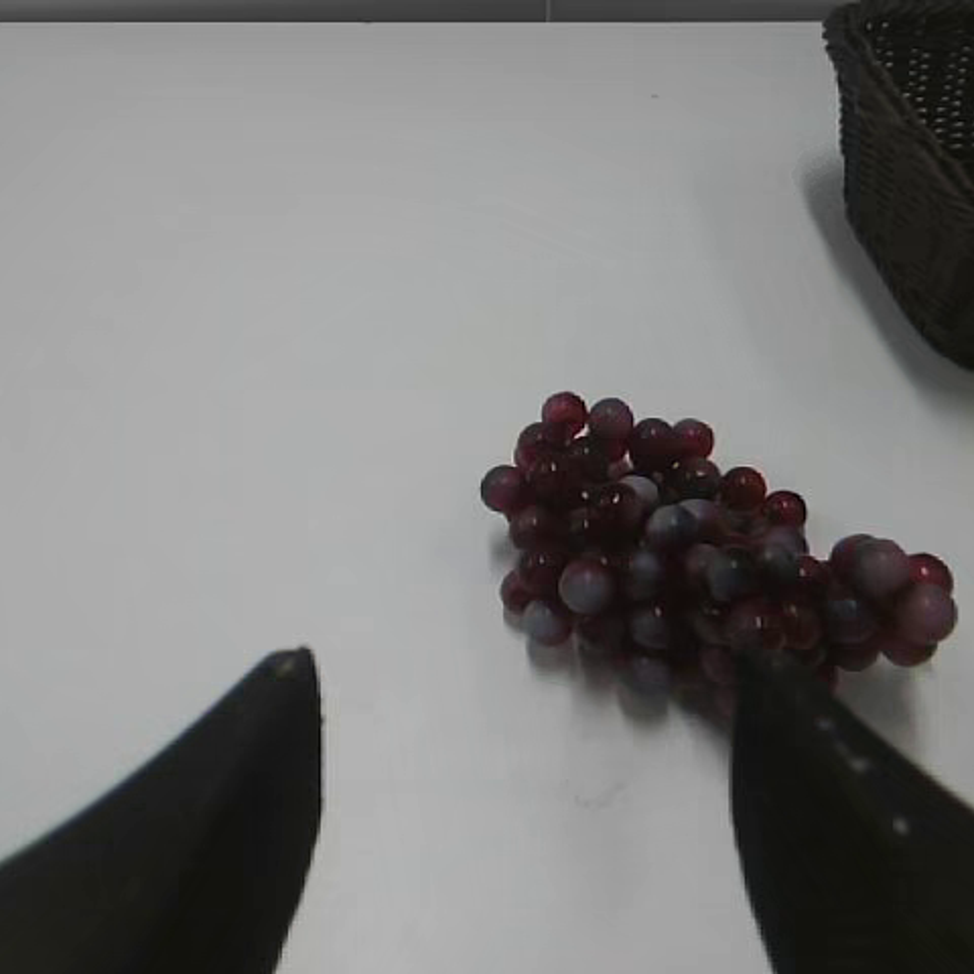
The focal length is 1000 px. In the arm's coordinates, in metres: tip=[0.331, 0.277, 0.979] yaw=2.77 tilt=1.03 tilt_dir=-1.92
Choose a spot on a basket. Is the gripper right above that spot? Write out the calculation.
Basket: pixel (950, 287)
Going straight down, the gripper lands: below the picture
Error right in the picture ~ 0.184 m
Error up in the picture ~ 0.281 m
Picture right, in the arm's axes = (cos(yaw), sin(yaw)) = (cos(2.77), sin(2.77)) = (-0.932, 0.363)
Picture up, in the arm's axes = (-sin(yaw), cos(yaw)) = (-0.363, -0.932)
Move = error right * picture right + error up * picture up = 0.184 * (-0.932, 0.363) + 0.281 * (-0.363, -0.932) = (-0.273, -0.195) m
Target = tip + move = (0.331, 0.277) + (-0.273, -0.195) = (0.058, 0.082) m
Length of the move = sqrt((-0.273)**2 + (-0.195)**2) = 0.335 m
Lined up (within 0.02 m)? 0.335 >= 0.02, so no
